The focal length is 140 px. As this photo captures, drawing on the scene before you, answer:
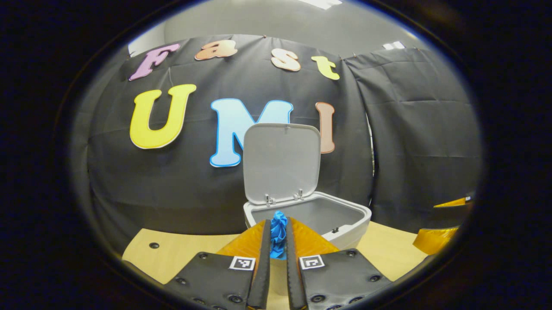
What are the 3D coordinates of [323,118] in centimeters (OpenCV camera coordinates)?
(30.4, -28.3, 77.7)

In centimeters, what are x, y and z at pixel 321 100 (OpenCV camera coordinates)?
(31.2, -43.7, 79.9)

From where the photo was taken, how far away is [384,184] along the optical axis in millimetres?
722

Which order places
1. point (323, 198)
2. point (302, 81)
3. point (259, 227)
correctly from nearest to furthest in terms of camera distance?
1. point (259, 227)
2. point (323, 198)
3. point (302, 81)

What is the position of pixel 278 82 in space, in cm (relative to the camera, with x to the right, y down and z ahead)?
(2.3, -49.2, 66.8)

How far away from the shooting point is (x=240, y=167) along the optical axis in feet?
1.95

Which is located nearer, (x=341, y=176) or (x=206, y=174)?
(x=206, y=174)

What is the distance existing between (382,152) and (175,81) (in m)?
1.39

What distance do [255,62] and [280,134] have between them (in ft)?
2.10

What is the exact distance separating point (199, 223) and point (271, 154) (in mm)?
541

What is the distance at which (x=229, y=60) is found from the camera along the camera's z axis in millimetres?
547

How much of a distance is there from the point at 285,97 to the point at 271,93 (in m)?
0.08

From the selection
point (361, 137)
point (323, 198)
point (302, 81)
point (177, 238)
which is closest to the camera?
point (323, 198)

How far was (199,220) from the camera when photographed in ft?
1.71

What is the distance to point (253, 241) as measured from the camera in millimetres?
89

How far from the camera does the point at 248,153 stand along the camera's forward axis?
0.30 m

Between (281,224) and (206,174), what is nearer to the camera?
(281,224)

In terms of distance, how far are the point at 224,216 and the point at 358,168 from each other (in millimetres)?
927

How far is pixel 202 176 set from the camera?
53.1 centimetres

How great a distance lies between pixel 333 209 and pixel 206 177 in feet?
1.65

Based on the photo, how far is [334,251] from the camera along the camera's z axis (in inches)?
2.70

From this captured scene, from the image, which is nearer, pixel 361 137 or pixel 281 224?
pixel 281 224

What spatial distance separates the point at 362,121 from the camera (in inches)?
36.17
